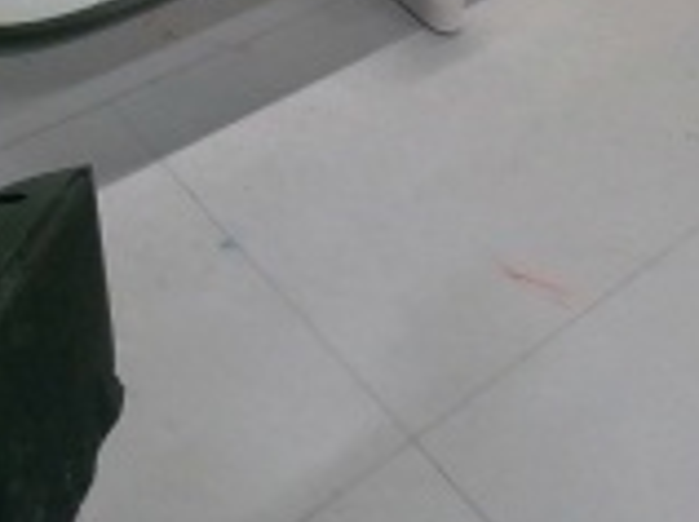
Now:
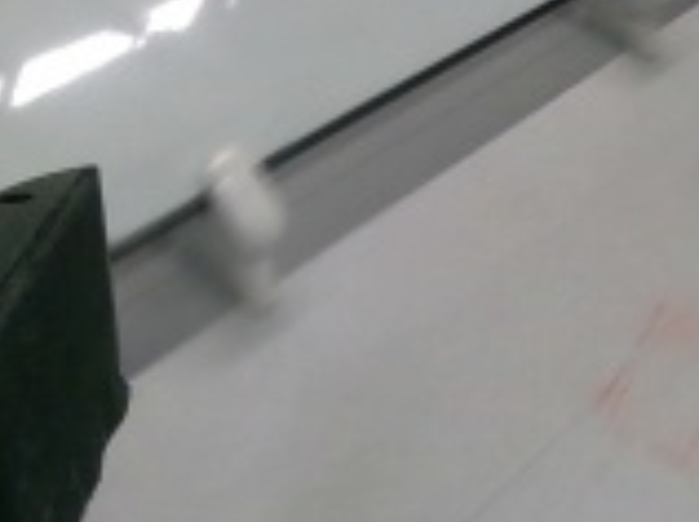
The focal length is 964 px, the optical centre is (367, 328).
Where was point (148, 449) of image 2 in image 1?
[333, 149]
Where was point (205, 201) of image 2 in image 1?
out of view
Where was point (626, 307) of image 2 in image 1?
out of view
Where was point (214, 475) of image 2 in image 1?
[402, 180]
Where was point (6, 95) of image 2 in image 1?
out of view
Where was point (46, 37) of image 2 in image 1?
out of view
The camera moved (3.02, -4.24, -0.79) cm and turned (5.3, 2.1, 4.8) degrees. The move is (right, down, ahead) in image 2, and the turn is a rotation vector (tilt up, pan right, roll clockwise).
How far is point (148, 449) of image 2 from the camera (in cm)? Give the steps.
In image 1: (333, 149)
Lens distortion: small
With the camera's turn undone = (333, 149) rotated by (-5.3, -2.1, -4.8) degrees = (287, 244)
Shift in y = 244 - 449 = -205 px
Pixels from centre = 244 - 328 = -84 px
Depth = (focal length * move down - pixels from centre * move ahead) / shift = (964 * (-4.24) - (-84) * (-0.79)) / (-205) = (-4087.36 - 66.36) / (-205) = -4153.72 / (-205) = 20.3 cm
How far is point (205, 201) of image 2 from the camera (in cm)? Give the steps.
In image 1: out of view, so can't triangulate
Depth ~ 20.7 cm
